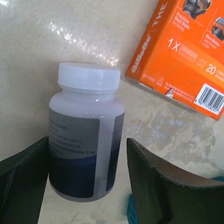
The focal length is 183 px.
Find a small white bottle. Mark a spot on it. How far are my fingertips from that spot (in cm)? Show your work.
Where the fingertips would meet: at (88, 143), depth: about 14.8 cm
Small white bottle: at (86, 135), depth: about 10.1 cm
Forward = object depth - fingertip depth = 10.1 - 14.8 = -4.7 cm
Right of the fingertips: about 0.2 cm
Down from the fingertips: about -1.2 cm
Distance = sqrt(forward^2 + right^2 + down^2) = sqrt((-4.7)^2 + 0.2^2 + (-1.2)^2) = 4.9 cm
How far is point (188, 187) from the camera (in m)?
0.05
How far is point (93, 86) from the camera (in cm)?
9.7
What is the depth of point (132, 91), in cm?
15.9
